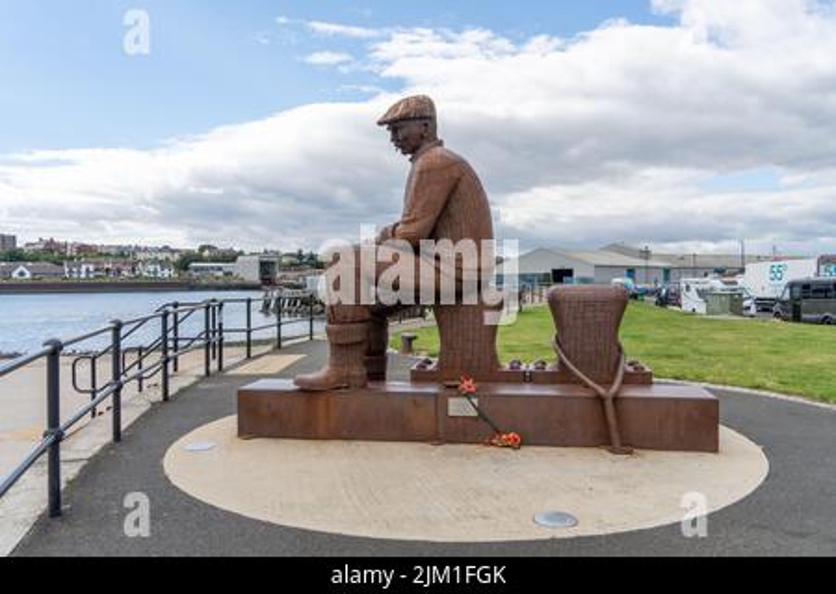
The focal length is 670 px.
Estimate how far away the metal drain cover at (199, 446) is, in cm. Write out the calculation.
Edges: (184, 449), (214, 444)
True span: about 23.2 cm
Apparent span = sqrt((214 - 184)^2 + (449 - 444)^2) = 30 px
Depth = focal length * true span / apparent span = 670 * 23.2 / 30 = 518.1 cm
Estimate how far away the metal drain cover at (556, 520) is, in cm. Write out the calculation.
Edges: (533, 519), (577, 519)
True span: about 23.0 cm
Apparent span = 577 - 533 = 44 px
Depth = focal length * true span / apparent span = 670 * 23.0 / 44 = 350.2 cm
